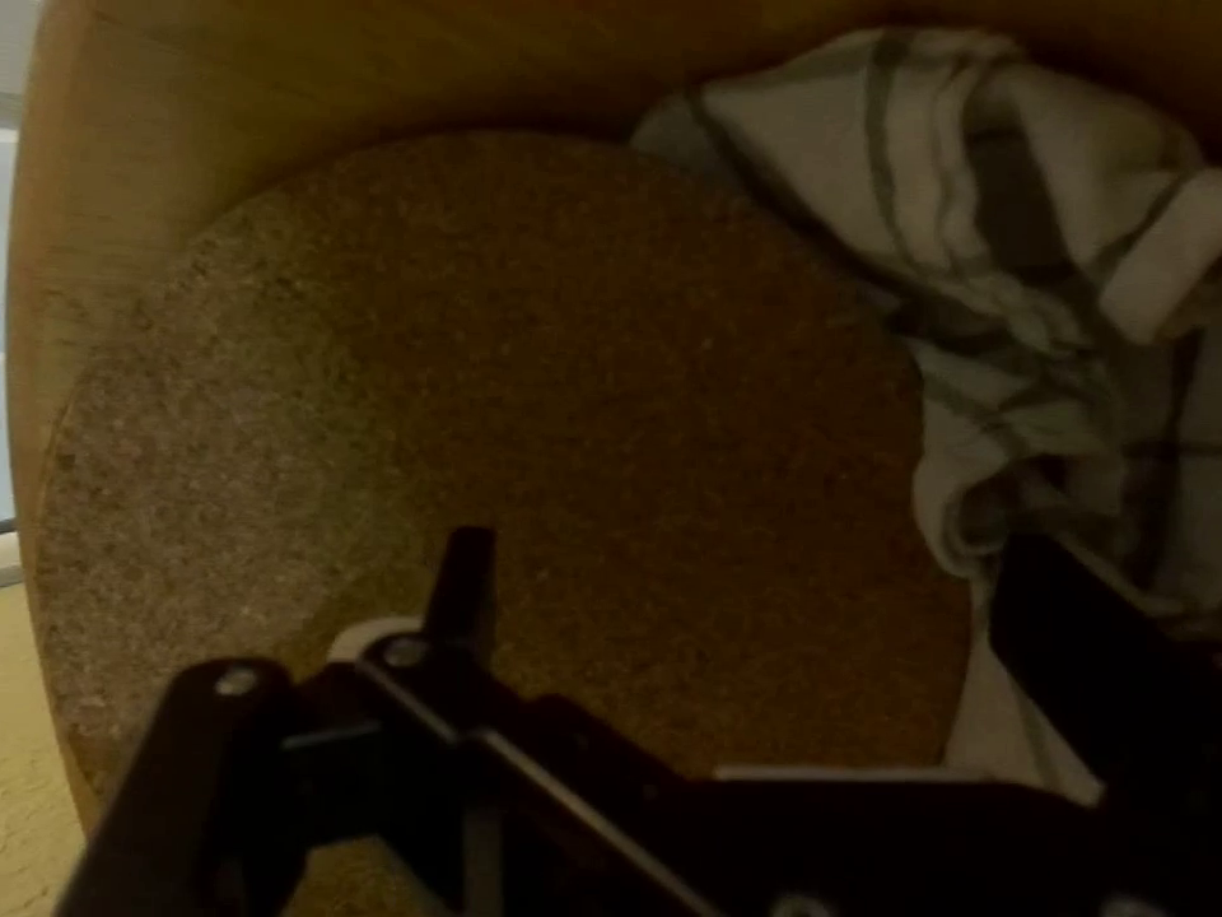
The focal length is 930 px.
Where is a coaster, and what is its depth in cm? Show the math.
Location: (458, 382)
Edges: (47, 484), (917, 437)
Size in pixels = √((917 − 47)² + (484 − 437)²) = 871 px
Real size ≈ 16.9 cm
Depth = focal length × real size / size in pixels = 930 × 16.9 / 871 = 18.0 cm
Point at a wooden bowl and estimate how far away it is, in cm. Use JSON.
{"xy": [126, 190], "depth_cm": 16.8}
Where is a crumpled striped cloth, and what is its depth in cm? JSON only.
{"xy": [1067, 293], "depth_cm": 15.5}
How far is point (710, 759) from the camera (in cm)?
19.7
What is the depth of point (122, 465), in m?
0.174
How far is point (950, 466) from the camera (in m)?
0.182
